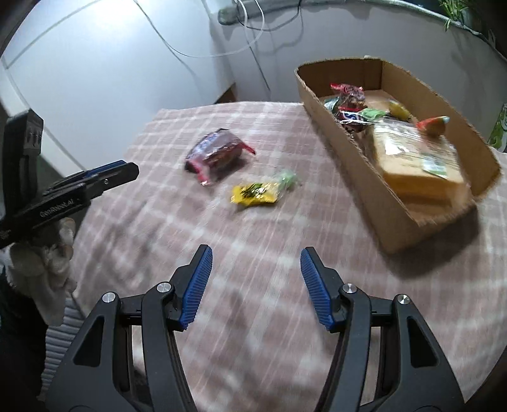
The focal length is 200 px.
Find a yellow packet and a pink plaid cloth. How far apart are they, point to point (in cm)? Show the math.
Yellow packet: at (256, 193), depth ≈ 19.1 cm
Pink plaid cloth: at (256, 348), depth ≈ 12.0 cm
Difference across the image ≈ 12.2 cm
Depth difference = 19.1 - 12.0 = 7.1 cm
Distance = sqrt(difference across the image^2 + depth difference^2) = sqrt(12.2^2 + 7.1^2) = 14.1 cm
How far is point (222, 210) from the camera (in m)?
0.202
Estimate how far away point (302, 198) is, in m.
0.185
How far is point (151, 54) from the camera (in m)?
0.341
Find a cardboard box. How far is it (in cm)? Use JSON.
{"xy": [400, 226], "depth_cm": 9.8}
